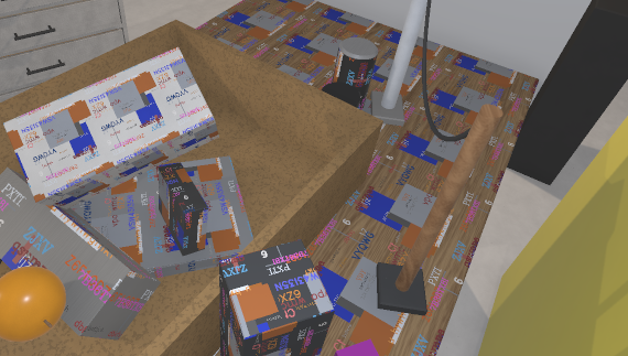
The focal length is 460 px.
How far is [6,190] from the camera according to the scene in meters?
0.503

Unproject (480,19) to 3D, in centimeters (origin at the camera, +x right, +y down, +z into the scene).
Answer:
(34.7, -33.3, 97.7)

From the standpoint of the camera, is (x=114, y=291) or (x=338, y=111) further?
(x=338, y=111)

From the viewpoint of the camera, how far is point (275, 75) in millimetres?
684

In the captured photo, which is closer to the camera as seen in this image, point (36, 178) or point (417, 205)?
point (36, 178)

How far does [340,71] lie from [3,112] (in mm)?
504

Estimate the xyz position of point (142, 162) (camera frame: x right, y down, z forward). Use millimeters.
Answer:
(-195, -18, 510)

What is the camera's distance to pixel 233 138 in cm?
74.6

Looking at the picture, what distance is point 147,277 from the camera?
487 mm

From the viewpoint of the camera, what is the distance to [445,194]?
1.503ft

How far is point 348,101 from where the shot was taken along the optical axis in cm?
68.9

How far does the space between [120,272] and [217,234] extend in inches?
6.05

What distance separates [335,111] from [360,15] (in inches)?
21.04

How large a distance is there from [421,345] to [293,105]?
36.9 centimetres

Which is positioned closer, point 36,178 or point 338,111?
point 36,178

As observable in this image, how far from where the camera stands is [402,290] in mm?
583

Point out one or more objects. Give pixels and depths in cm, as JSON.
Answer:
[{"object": "box", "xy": [182, 208], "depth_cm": 50.6}, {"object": "can", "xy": [356, 64], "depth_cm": 75.4}]

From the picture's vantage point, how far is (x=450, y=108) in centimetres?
88.6
